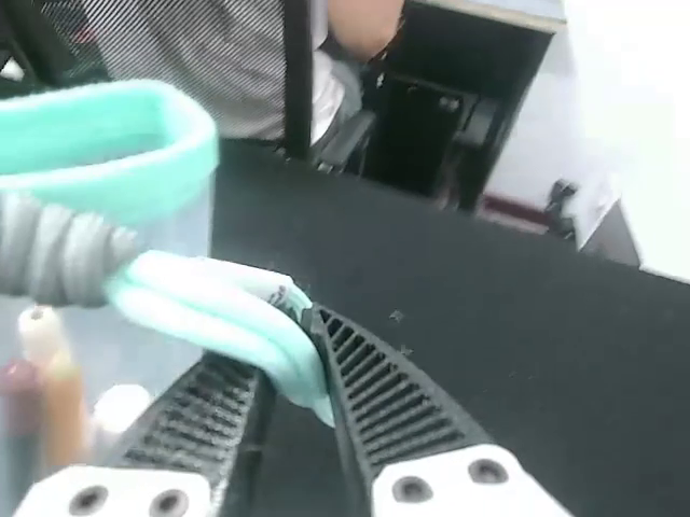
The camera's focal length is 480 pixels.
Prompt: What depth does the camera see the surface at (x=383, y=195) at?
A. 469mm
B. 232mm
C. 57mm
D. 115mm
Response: A. 469mm

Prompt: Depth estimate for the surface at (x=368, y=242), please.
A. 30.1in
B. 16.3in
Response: B. 16.3in

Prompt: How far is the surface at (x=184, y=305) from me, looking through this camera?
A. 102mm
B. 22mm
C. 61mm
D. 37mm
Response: A. 102mm

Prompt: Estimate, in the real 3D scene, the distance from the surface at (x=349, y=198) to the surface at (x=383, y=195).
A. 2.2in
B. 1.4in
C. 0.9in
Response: B. 1.4in

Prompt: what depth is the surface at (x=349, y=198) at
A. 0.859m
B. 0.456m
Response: B. 0.456m

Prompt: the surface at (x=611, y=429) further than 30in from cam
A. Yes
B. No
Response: B. No

